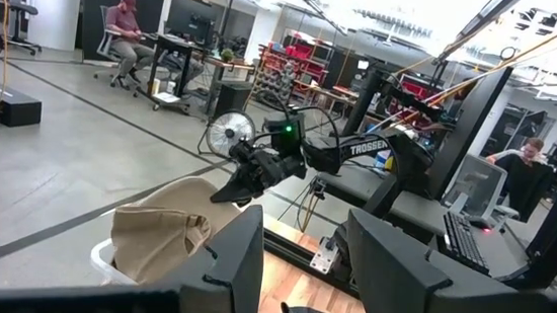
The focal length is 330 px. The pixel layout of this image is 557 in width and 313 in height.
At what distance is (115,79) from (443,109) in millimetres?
3603

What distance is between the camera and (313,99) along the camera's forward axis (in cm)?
380.8

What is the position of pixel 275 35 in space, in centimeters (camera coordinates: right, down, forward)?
(-3.0, -143.6, 394.1)

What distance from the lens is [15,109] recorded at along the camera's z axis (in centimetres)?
235.6

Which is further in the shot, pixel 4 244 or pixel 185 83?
pixel 185 83

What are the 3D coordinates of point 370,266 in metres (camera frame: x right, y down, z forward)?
(0.024, 0.029, 0.084)

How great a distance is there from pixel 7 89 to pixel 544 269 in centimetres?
328.3

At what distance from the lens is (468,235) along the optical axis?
3.246 feet

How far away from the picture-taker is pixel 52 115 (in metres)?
2.739

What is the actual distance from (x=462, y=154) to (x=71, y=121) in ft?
9.644

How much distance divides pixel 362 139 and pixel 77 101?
10.812ft

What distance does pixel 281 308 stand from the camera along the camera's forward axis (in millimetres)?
650

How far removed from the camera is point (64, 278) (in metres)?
1.409

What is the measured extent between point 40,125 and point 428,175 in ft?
9.145

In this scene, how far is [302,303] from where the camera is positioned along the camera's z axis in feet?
2.216

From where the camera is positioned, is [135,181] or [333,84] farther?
[333,84]

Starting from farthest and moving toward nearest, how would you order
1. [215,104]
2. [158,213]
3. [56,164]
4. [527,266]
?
[215,104] > [56,164] > [527,266] > [158,213]

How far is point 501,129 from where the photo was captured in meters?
3.323

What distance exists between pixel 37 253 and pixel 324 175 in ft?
4.551

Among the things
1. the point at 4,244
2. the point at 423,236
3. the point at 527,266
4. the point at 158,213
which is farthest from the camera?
the point at 4,244

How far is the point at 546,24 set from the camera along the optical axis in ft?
8.531

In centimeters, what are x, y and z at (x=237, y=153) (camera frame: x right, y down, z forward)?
(-7.4, -0.5, 59.5)

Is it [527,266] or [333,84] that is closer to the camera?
[527,266]
